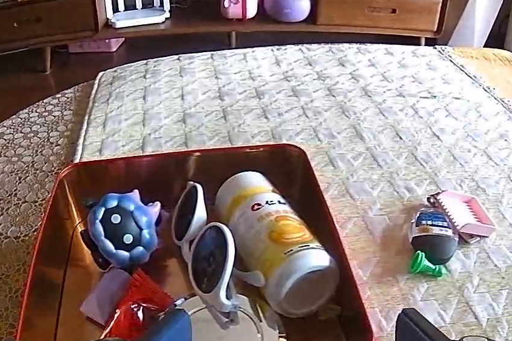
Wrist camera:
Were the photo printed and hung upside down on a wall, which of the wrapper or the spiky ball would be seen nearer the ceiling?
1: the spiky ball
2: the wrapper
2
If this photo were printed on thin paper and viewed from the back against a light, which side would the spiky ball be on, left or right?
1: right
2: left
1
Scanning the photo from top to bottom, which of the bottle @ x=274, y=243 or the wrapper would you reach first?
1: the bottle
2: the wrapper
1
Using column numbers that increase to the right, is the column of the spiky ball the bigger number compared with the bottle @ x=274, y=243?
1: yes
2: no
2
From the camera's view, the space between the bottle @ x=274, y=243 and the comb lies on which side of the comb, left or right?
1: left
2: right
1
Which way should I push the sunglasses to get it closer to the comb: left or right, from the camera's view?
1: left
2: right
2
